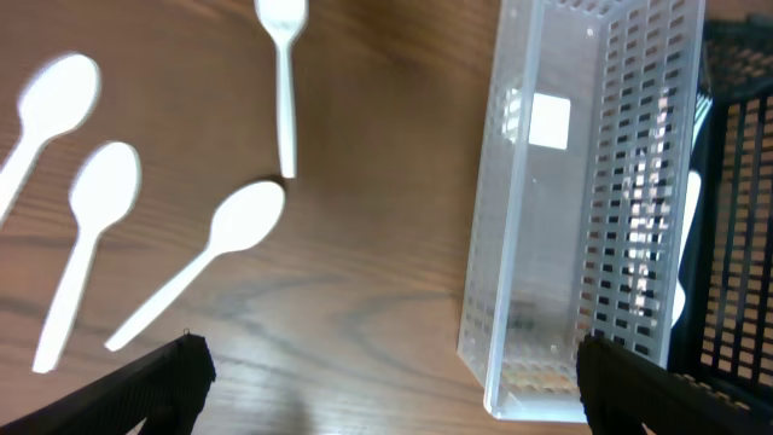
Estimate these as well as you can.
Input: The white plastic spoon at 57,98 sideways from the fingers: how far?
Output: left 236 mm
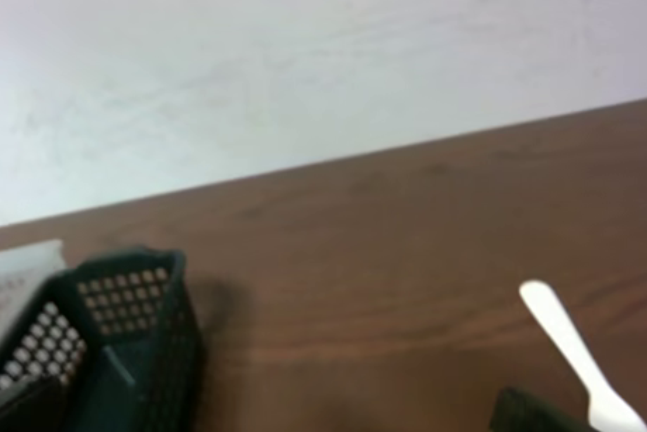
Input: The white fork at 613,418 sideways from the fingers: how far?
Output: right 188 mm
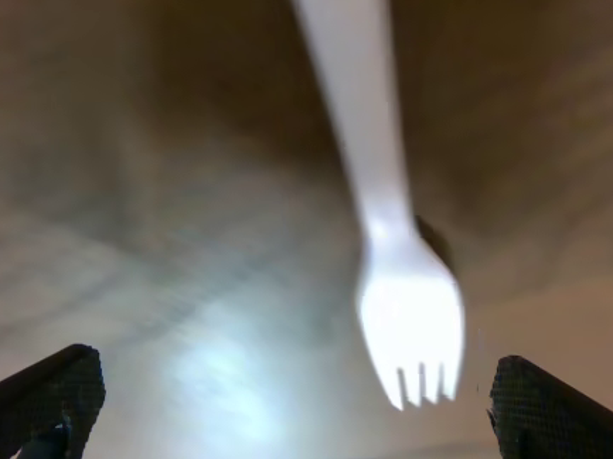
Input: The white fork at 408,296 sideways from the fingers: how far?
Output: right 31 mm
